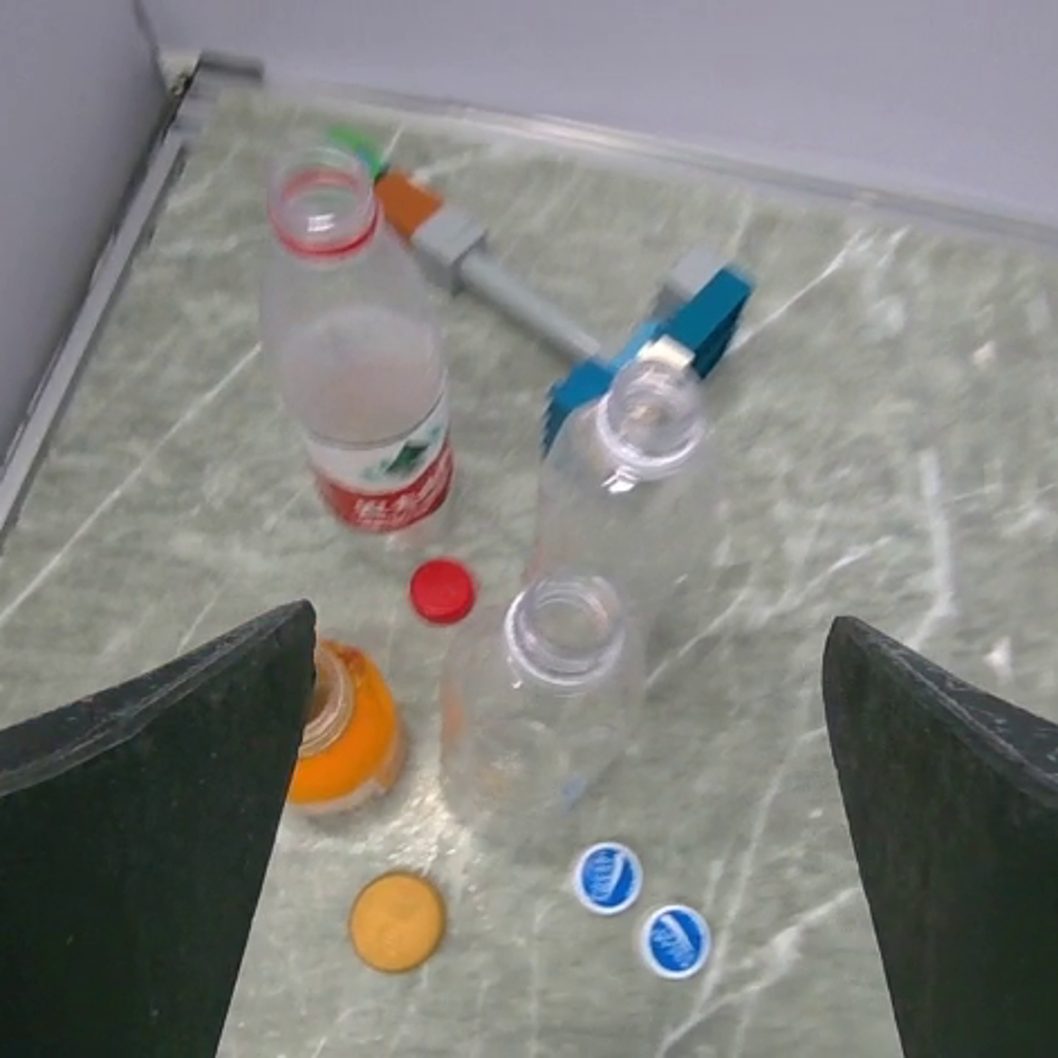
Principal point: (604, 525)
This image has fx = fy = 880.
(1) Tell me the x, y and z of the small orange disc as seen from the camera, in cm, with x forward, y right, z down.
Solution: (36.7, -8.6, 16.3)
